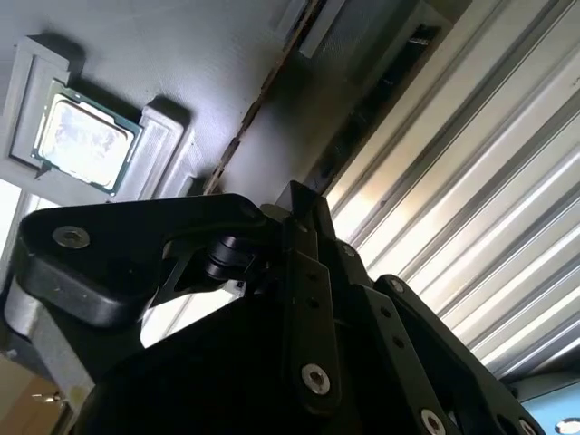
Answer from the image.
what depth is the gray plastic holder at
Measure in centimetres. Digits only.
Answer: 15.2
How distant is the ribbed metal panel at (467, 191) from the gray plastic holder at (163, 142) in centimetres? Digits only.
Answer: 15.0
